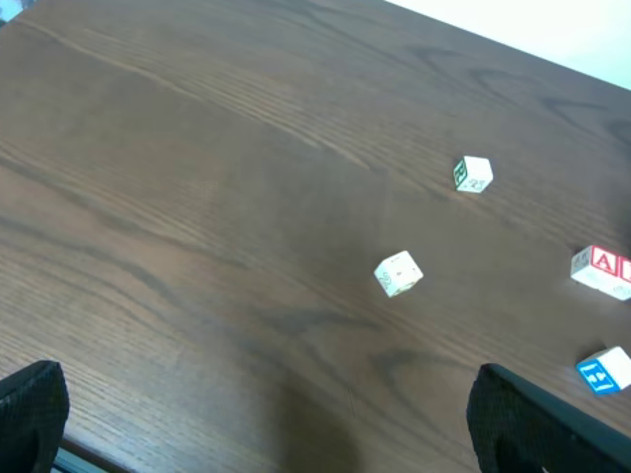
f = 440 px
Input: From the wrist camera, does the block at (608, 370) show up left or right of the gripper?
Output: Right
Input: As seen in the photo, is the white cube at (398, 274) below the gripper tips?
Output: No
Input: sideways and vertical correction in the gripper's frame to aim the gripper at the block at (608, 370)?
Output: Right 31.3 cm, down 21.8 cm
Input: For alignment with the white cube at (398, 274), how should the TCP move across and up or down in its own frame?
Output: Right 12.9 cm, down 15.4 cm
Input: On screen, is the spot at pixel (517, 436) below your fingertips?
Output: Yes
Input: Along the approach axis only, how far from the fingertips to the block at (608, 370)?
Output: 22.9 cm
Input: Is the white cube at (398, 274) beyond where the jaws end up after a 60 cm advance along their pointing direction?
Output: No
